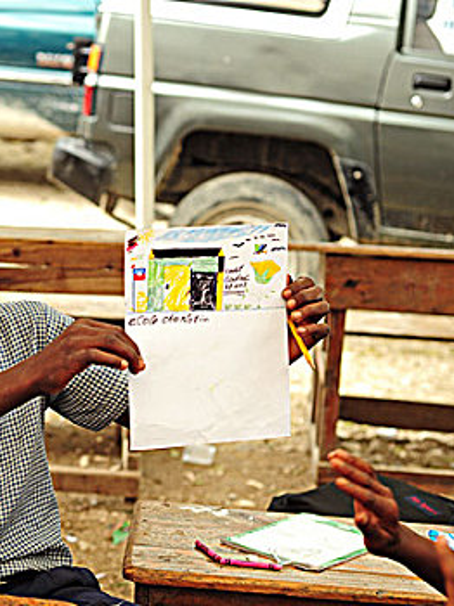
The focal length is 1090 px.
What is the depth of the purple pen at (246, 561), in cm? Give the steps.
Edges: (194, 544), (280, 570)
True size across the view ≈ 18.3 cm
Size in the image = √((280 - 194)² + (570 - 544)²) = 90 px
Depth = focal length · true size / size in the image = 1090 · 18.3 / 90 = 221.6 cm
